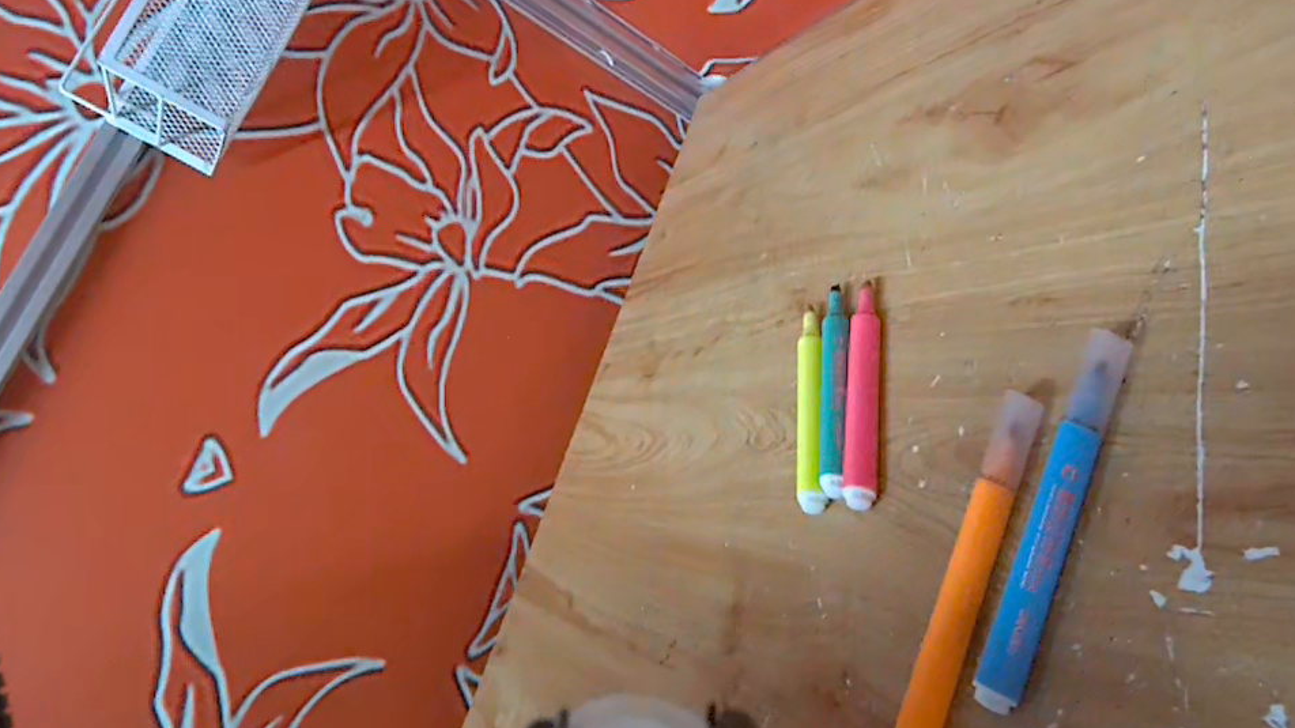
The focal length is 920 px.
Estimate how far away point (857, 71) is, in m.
0.644
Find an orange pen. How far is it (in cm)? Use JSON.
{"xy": [1019, 415], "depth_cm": 36.5}
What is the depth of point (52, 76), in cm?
70.8
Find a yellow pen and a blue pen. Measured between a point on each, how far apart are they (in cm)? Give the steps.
Yellow pen: pixel (811, 342), depth ≈ 51.4 cm
Blue pen: pixel (1101, 376), depth ≈ 34.0 cm
Difference in the image plane ≈ 7.6 cm
Depth difference = 51.4 − 34.0 = 17.4 cm
Straight-line distance = √(difference in the image plane² + depth difference²) = √(7.6² + 17.4²) = 19.0 cm
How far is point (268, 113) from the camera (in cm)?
77.3
